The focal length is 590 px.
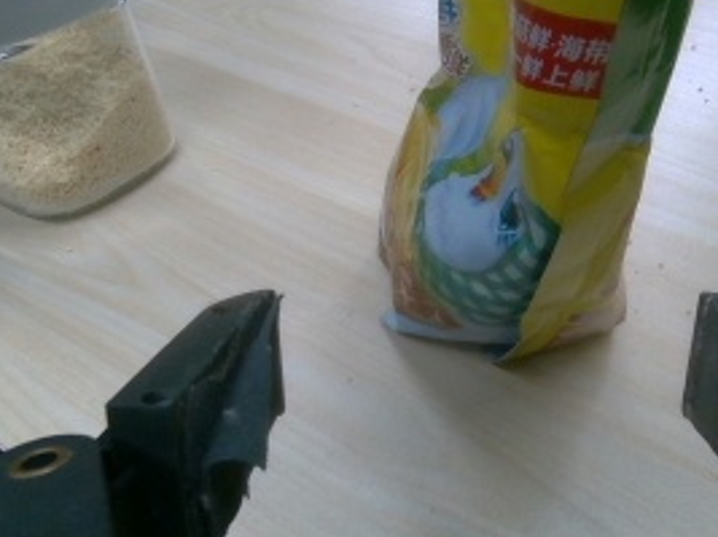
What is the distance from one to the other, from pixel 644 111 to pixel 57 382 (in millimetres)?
184

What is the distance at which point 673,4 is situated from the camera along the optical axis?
0.075 metres

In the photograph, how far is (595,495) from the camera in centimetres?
14.1

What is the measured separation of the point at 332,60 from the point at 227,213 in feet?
0.427

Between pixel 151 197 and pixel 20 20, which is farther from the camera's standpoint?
pixel 151 197

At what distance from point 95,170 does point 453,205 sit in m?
0.161

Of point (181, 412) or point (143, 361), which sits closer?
point (181, 412)

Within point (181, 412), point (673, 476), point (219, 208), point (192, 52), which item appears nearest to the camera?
point (181, 412)

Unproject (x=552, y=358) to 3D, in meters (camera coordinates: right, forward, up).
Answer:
(0.059, 0.173, -0.028)

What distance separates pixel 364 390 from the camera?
6.83 inches

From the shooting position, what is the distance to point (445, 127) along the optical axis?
0.500 ft

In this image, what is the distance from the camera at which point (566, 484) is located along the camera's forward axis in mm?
144

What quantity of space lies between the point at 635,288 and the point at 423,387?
0.084m

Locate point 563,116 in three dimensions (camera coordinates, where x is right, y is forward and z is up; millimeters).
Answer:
(31, 87, 23)

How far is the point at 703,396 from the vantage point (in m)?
0.089

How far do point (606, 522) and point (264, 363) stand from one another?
0.101 m

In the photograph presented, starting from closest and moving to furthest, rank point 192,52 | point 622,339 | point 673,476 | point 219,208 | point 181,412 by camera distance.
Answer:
point 181,412, point 673,476, point 622,339, point 219,208, point 192,52

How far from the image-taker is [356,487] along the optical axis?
6.00 inches

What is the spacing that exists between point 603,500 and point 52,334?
0.181 m

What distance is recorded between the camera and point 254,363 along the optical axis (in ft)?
0.281

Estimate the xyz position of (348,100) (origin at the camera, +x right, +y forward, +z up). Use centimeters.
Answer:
(-0.4, 29.0, 8.2)

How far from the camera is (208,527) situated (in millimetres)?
69

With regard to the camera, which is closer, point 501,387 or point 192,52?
point 501,387
